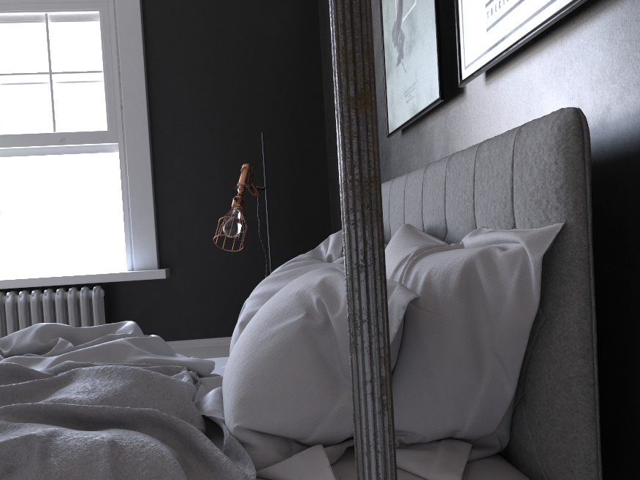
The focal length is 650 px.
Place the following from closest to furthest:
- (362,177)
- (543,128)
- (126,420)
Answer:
(362,177) < (543,128) < (126,420)

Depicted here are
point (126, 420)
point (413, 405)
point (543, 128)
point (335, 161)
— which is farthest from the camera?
point (335, 161)

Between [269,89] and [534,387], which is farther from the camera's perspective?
[269,89]

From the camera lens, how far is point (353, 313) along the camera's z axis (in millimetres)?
517

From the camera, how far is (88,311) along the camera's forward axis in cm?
479

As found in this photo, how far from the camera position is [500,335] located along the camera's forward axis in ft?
4.35

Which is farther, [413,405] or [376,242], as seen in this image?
[413,405]

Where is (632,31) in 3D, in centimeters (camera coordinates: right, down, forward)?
(59, -39, 125)

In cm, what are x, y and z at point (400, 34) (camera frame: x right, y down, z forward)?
(33, -84, 269)

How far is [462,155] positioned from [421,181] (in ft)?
1.22

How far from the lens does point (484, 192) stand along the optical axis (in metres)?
1.57

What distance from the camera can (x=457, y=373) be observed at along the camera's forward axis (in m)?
1.36

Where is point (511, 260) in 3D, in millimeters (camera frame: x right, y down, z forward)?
(382, 41, 1301)

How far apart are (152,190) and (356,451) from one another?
469 centimetres

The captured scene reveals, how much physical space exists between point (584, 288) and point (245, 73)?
4394 millimetres

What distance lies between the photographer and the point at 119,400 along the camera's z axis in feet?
5.31

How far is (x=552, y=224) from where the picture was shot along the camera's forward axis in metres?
1.26

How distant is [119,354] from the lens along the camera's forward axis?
2.10 meters

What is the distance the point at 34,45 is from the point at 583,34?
180 inches

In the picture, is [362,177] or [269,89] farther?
[269,89]

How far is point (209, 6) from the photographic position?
5192 millimetres

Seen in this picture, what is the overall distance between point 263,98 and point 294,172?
64 cm

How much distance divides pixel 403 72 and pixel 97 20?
3256 millimetres
